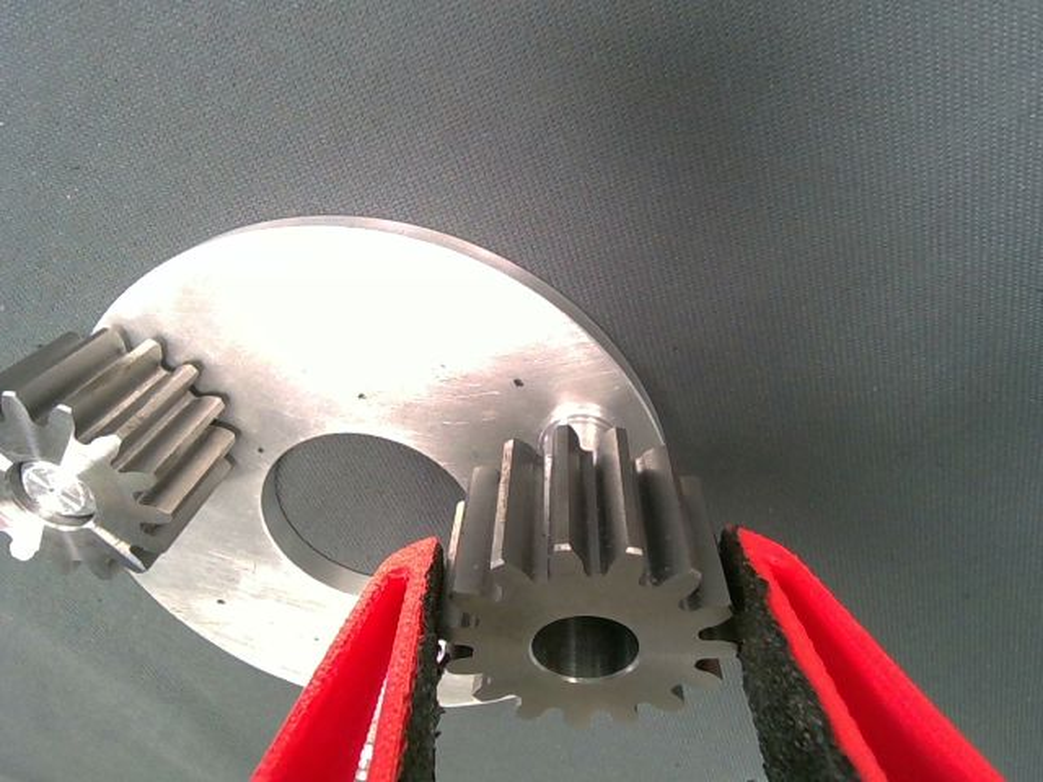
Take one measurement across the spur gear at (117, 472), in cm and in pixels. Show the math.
Real span ≈ 4.4 cm
Endpoints: (117, 333), (117, 569)
Span in the image = 569 − 333 = 236 px
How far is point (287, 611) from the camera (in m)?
0.16
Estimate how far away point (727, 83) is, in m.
0.10
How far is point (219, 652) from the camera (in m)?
0.18
